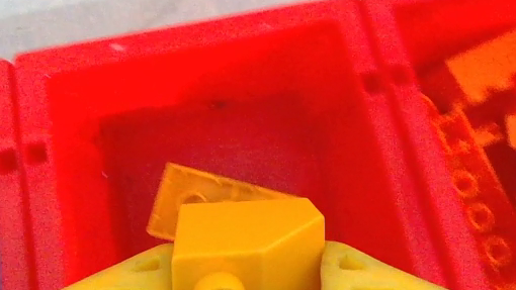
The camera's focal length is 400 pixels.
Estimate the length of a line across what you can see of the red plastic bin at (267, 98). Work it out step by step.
Physical size ≈ 11.8 cm
Opposite edges: (27, 180), (399, 140)
Apparent size = √((399 − 27)² + (180 − 140)²) = 374 px
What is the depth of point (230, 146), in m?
0.202
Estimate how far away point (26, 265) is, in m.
0.116
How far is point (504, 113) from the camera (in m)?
0.196
